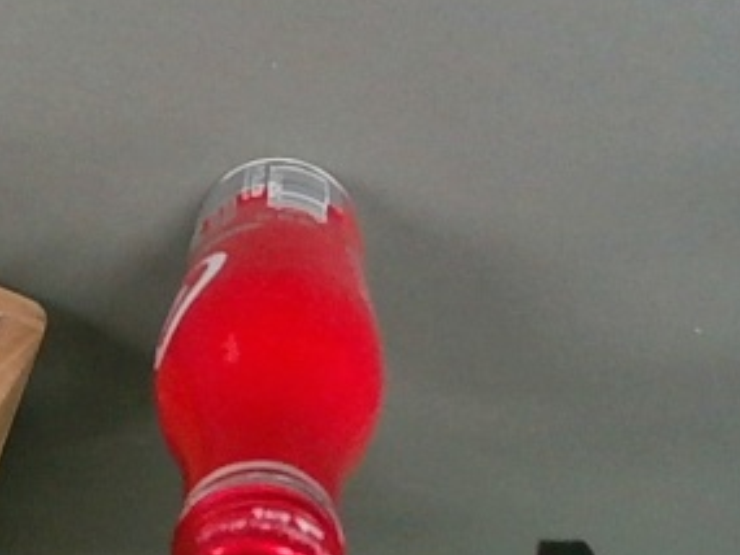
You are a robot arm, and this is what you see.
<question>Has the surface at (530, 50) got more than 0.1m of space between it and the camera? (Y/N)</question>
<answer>Y</answer>
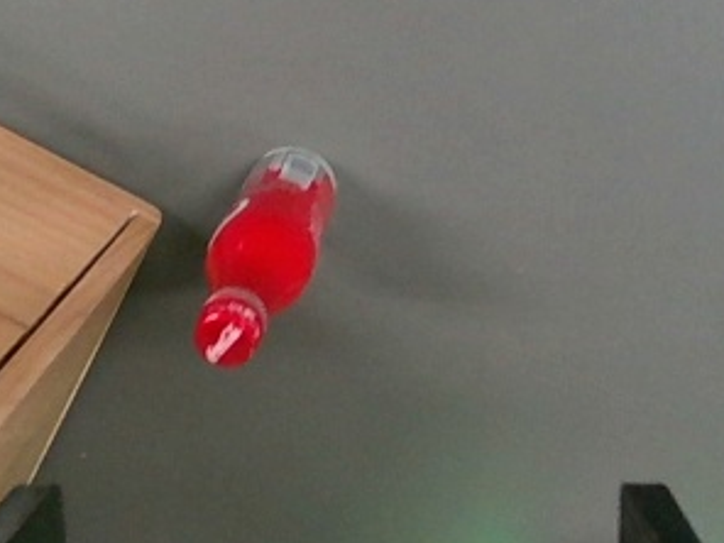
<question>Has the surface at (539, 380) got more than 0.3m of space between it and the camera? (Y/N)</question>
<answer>Y</answer>
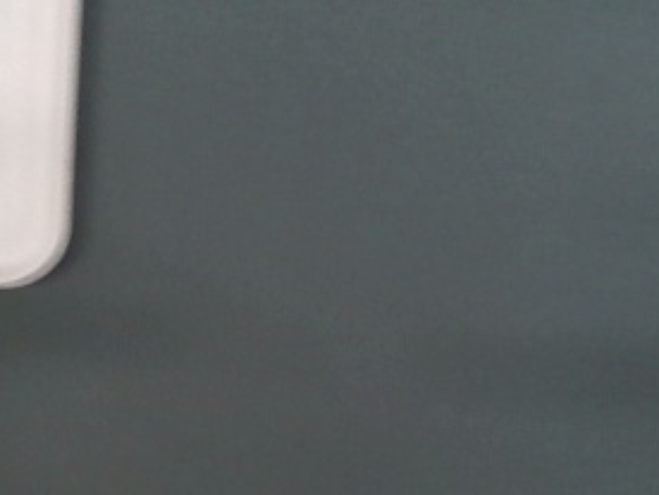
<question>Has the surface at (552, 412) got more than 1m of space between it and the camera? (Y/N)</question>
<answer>N</answer>
